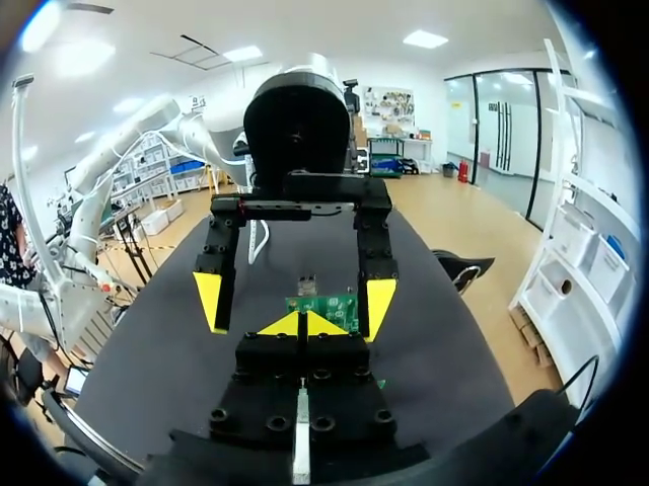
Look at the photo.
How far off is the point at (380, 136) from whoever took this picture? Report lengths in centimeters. About 372.8 cm.
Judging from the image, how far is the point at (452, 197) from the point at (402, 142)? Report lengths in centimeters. That's roughly 167.5 cm.
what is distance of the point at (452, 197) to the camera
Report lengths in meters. Approximately 2.699 m.
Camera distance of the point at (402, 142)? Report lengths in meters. Around 3.706 m.
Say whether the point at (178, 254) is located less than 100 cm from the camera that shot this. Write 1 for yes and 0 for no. 1
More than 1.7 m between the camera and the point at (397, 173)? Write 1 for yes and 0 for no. 1
